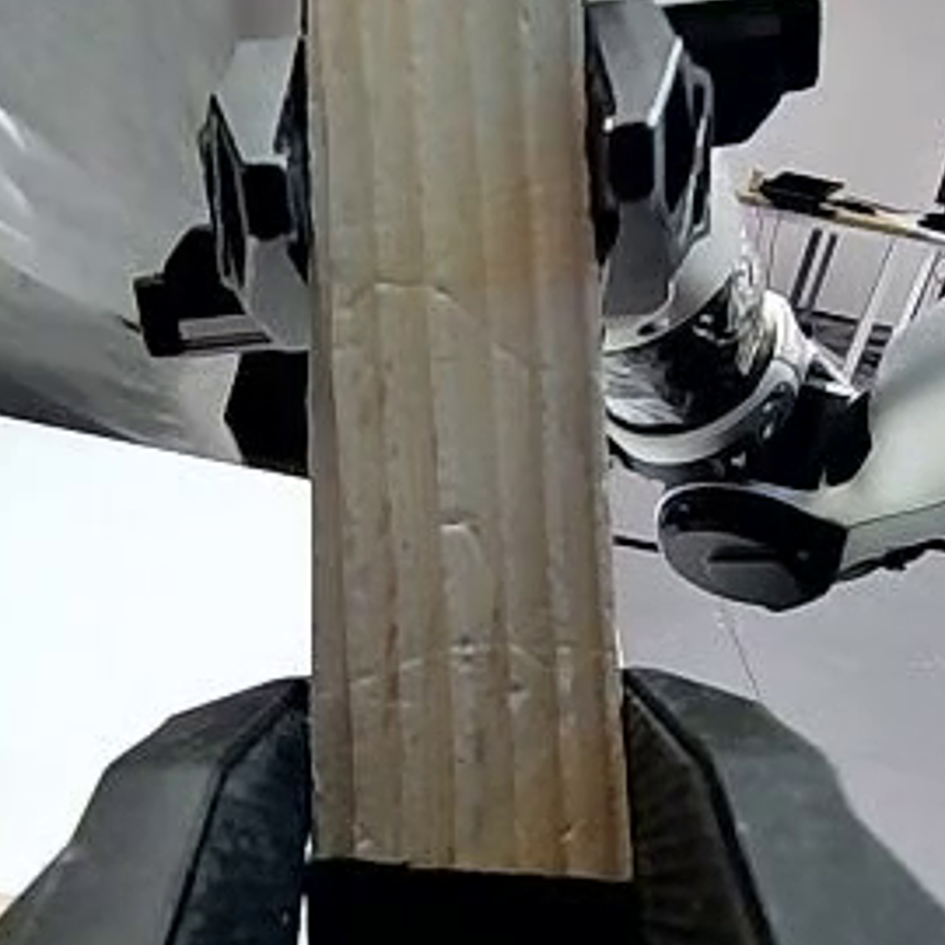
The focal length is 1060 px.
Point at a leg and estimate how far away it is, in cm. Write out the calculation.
Location: (453, 425)
Endpoints: (313, 474), (603, 474)
Span in the image = 603 - 313 = 290 px
True span ≈ 2.7 cm
Depth = focal length × true span / span in the image = 1060 × 2.7 / 290 = 9.9 cm
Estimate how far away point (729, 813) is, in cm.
6.8
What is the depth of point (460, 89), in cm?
10.4
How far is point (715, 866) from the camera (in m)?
0.07
